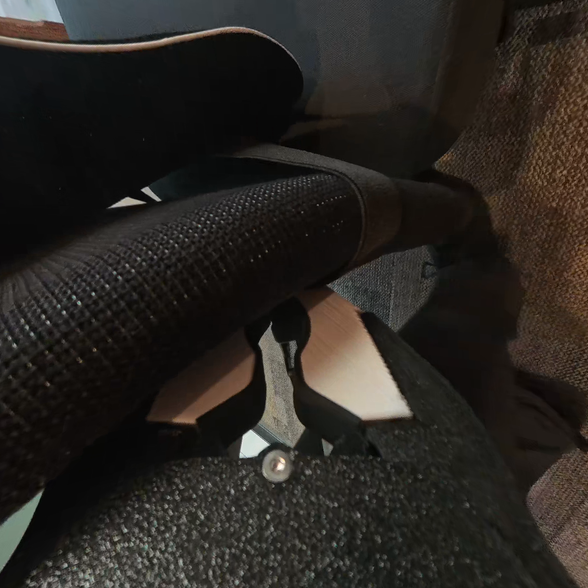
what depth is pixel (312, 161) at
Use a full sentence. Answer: Seen from the camera, pixel (312, 161) lies at a depth of 4.5 in.
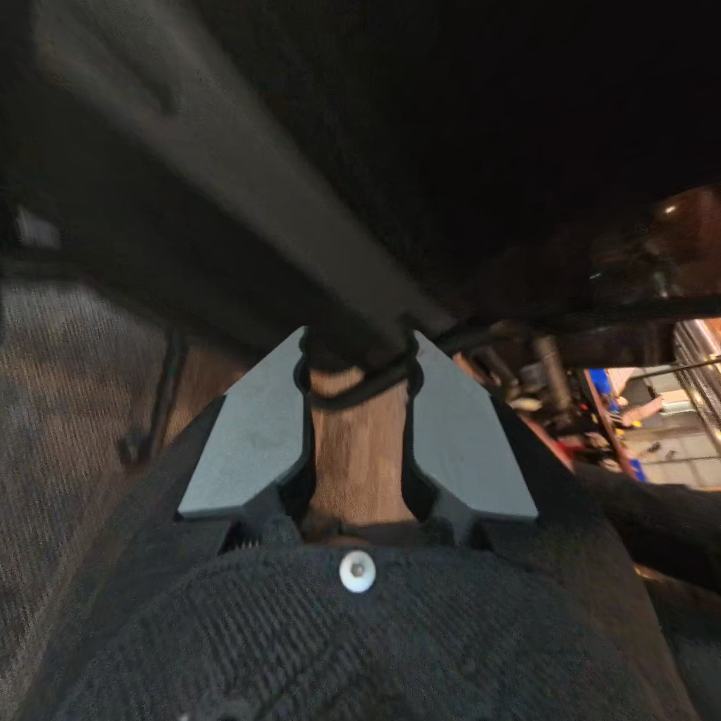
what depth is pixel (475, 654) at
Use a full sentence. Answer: Seen from the camera, pixel (475, 654) lies at a depth of 1.6 in.
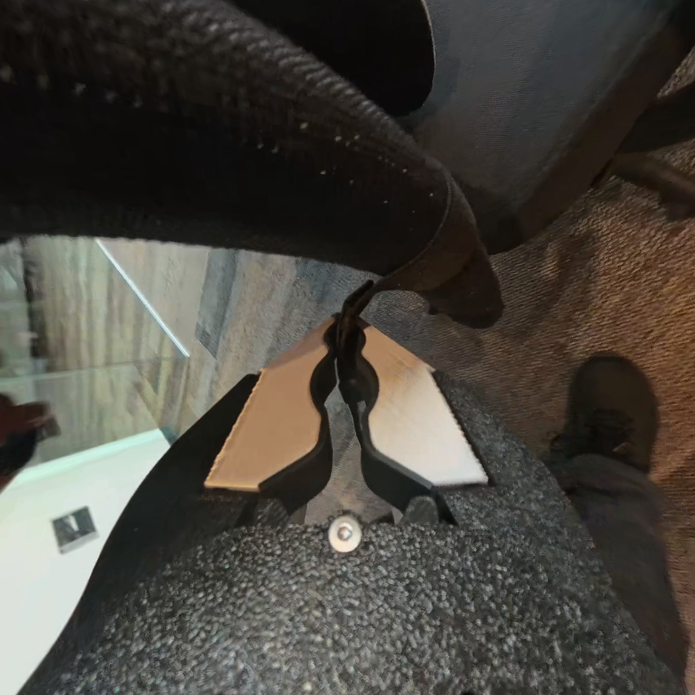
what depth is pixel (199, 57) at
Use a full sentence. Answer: Seen from the camera, pixel (199, 57) lies at a depth of 2.6 in.
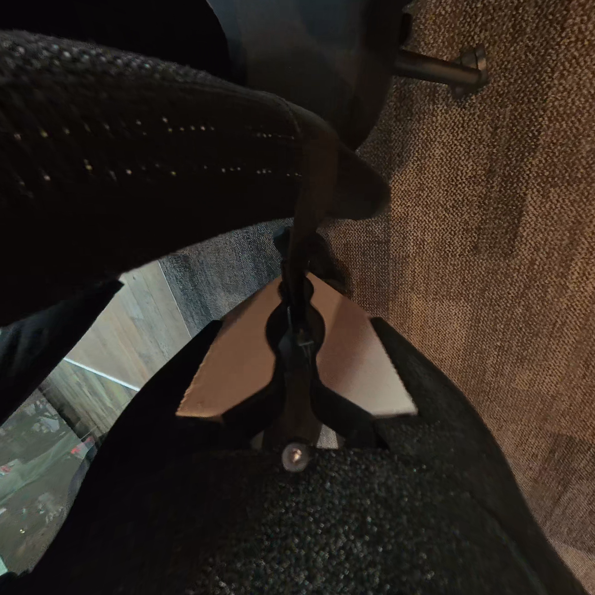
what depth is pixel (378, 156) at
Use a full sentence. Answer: Seen from the camera, pixel (378, 156) lies at a depth of 22.2 in.
